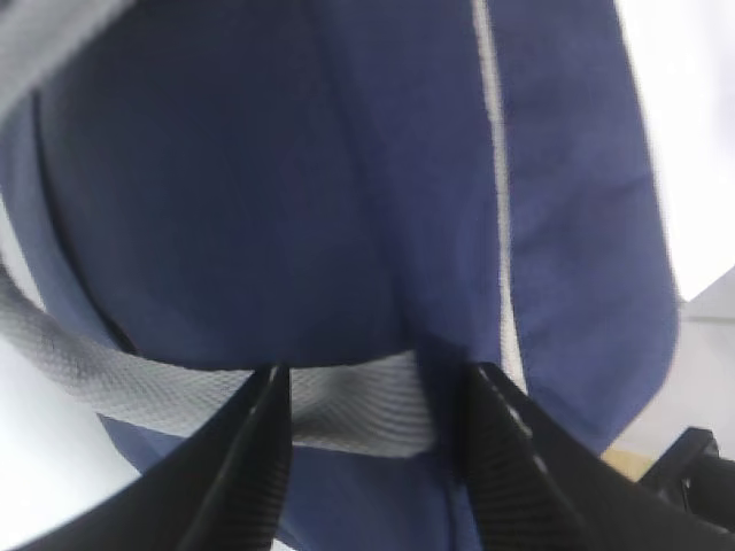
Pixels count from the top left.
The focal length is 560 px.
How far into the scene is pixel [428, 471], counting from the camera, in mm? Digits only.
121
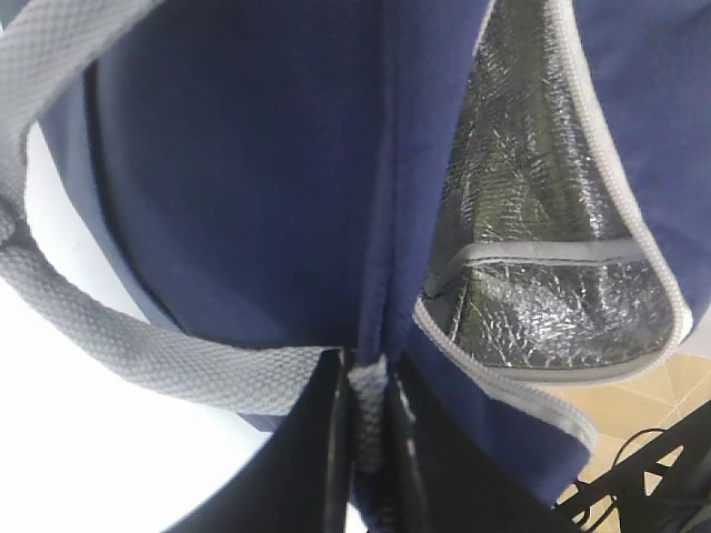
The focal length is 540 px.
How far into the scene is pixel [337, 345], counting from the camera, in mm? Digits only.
126
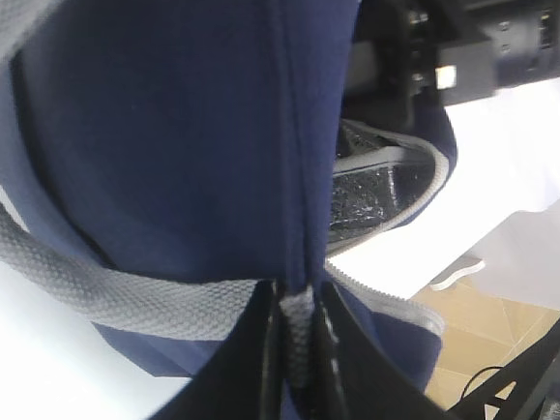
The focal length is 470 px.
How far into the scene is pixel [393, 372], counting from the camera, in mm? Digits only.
80
